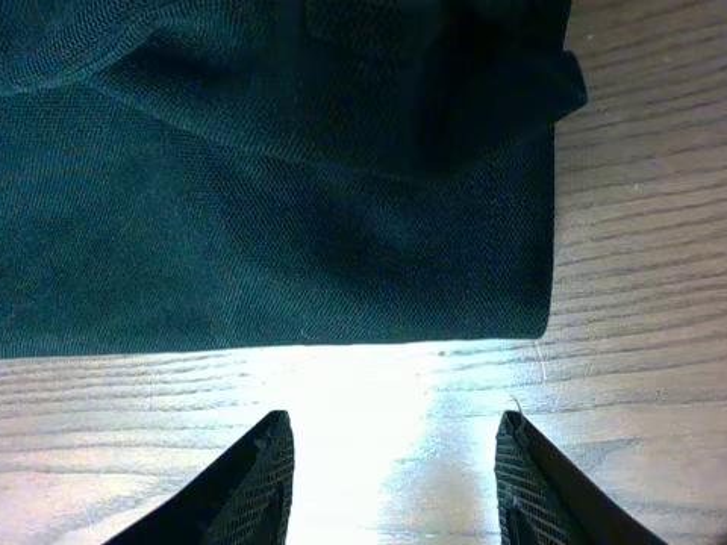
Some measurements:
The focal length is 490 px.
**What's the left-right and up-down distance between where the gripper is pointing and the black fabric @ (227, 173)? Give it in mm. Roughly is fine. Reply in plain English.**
The lateral and vertical move bringing the gripper in line with the black fabric @ (227, 173) is 41 mm left and 43 mm up.

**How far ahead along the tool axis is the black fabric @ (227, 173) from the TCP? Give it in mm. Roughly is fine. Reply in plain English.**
In the gripper's forward direction, the gap from the tips to the black fabric @ (227, 173) measures 47 mm.

